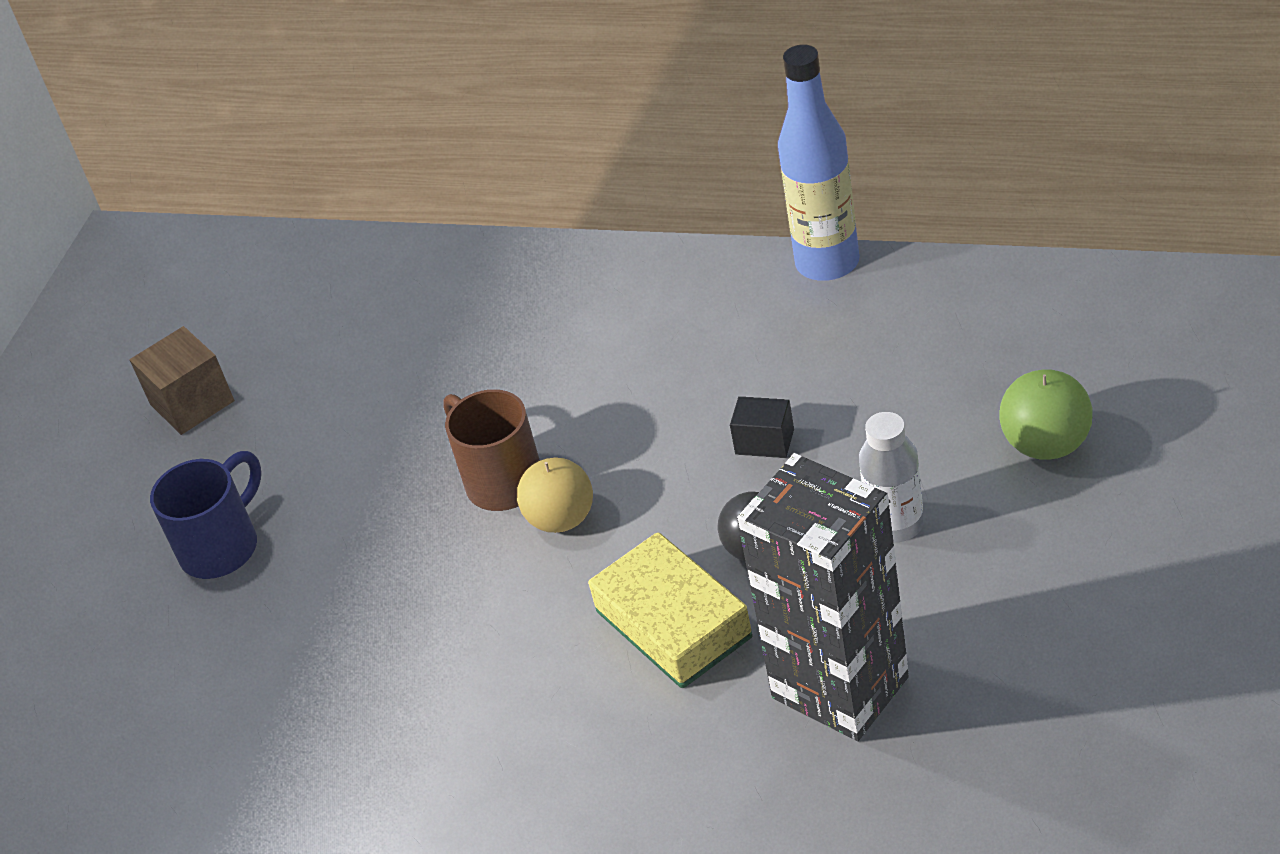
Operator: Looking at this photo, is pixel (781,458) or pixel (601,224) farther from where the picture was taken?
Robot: pixel (601,224)
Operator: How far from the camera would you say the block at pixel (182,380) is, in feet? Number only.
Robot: 6.2
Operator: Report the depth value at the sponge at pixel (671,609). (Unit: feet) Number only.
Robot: 5.4
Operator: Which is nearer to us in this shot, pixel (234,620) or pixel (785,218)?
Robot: pixel (234,620)
